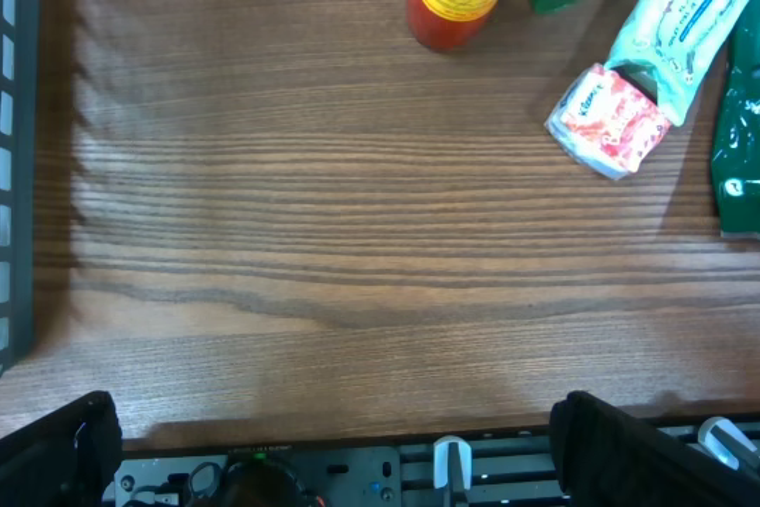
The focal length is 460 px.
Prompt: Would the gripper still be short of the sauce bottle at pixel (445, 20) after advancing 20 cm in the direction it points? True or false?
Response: true

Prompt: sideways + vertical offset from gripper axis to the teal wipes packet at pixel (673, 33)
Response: right 24.4 cm, up 7.2 cm

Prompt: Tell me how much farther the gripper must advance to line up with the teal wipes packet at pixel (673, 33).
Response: about 30.1 cm

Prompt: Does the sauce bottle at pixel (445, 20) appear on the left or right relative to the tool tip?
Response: right

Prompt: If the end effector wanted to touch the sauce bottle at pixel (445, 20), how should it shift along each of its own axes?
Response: right 6.9 cm, up 7.9 cm, forward 27.1 cm

